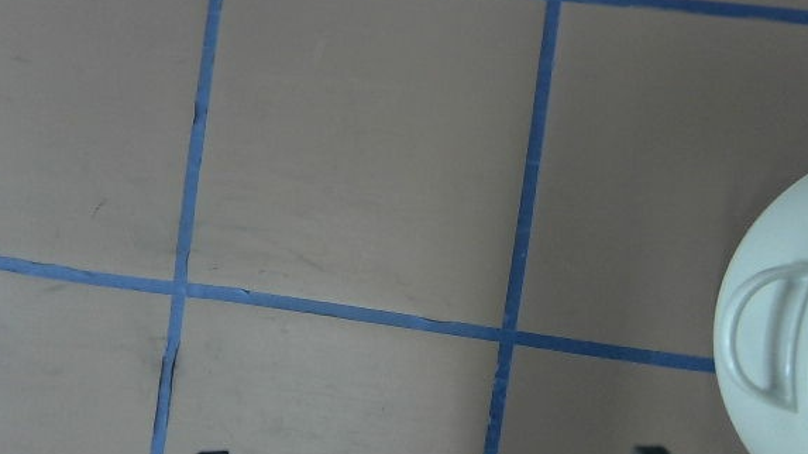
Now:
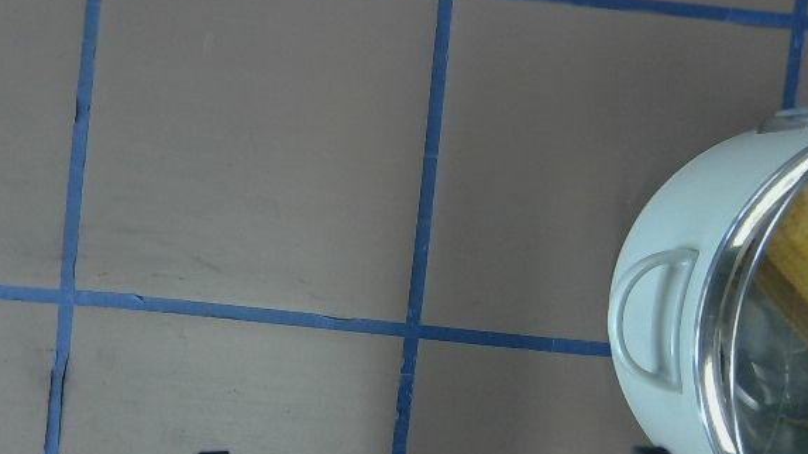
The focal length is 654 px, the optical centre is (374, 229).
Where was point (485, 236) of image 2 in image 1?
[586, 244]
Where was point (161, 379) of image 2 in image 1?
[263, 371]
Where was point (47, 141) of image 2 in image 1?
[166, 142]
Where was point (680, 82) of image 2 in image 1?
[797, 93]
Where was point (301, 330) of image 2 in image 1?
[398, 330]
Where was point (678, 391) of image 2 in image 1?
[793, 410]
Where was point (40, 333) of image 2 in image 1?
[153, 321]
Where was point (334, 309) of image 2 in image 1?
[431, 311]
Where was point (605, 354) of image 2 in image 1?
[708, 369]
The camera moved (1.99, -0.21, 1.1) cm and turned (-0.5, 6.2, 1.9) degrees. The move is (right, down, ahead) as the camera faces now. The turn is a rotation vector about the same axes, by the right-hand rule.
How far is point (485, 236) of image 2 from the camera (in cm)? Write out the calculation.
Same point in image 1: (586, 244)
Lens distortion: small
Without the rotation = (586, 244) rotated by (0.5, -6.2, -1.9) degrees = (510, 232)
Disparity in x = 510 - 485 = 25 px
Pixels from centre = 510 - 374 = 136 px
Depth = (focal length · move right - pixels from centre · move ahead) / disparity = (654 · 1.99 - 136 · 1.1) / 25 = (1301.46 - 149.6) / 25 = 1151.86 / 25 = 46.1 cm
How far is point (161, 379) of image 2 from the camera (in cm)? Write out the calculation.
Same point in image 1: (263, 371)
Lens distortion: small
Without the rotation = (263, 371) rotated by (0.5, -6.2, -1.9) degrees = (194, 373)
Disparity in x = 194 - 161 = 33 px
Pixels from centre = 194 - 374 = -180 px
Depth = (focal length · move right - pixels from centre · move ahead) / disparity = (654 · 1.99 - (-180) · 1.1) / 33 = (1301.46 - (-198)) / 33 = 1499.46 / 33 = 45.4 cm
